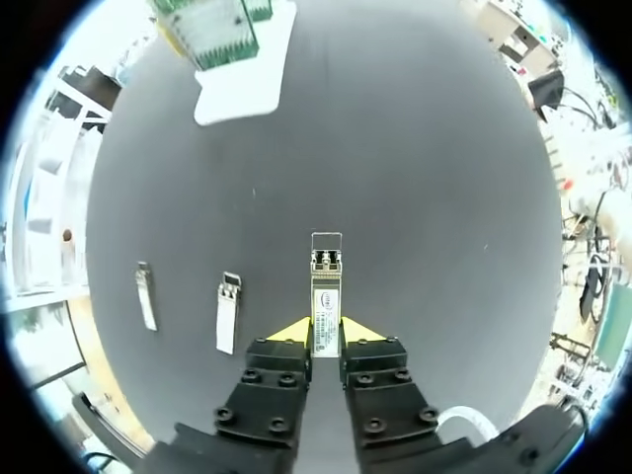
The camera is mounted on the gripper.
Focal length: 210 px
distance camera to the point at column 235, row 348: 0.138 m
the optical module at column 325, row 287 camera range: 0.122 m
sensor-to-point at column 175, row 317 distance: 0.138 m
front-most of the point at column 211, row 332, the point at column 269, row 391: The point at column 269, row 391
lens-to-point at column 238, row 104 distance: 0.138 m
